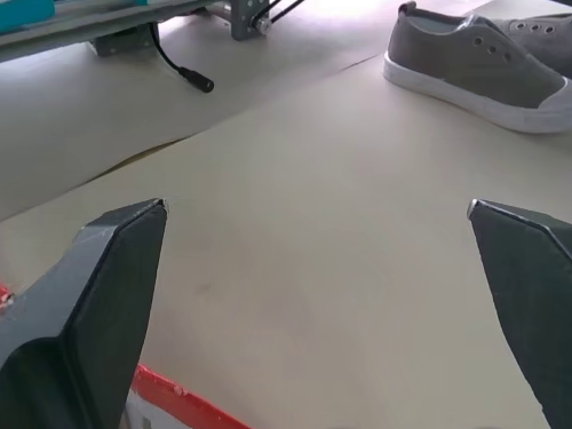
Question: Next, the distance between point (457, 114) and point (116, 244). [centimetres]
Answer: about 34 cm

Question: Estimate depth: point (116, 244). [centimetres]
Answer: about 8 cm

Question: is the camera less than 98 cm away from point (359, 85)
Answer: yes

Question: Report the depth value at point (457, 114). [centimetres]
Answer: about 36 cm

Question: i need the depth for point (323, 24)
[centimetres]
Answer: about 49 cm

Question: If you measured straight from point (473, 151) to point (9, 243) with a ruler, what would you get, in centimetres?
Answer: about 30 cm

Question: Need to know the nearer one: point (9, 243) or point (473, 151).
Answer: point (9, 243)

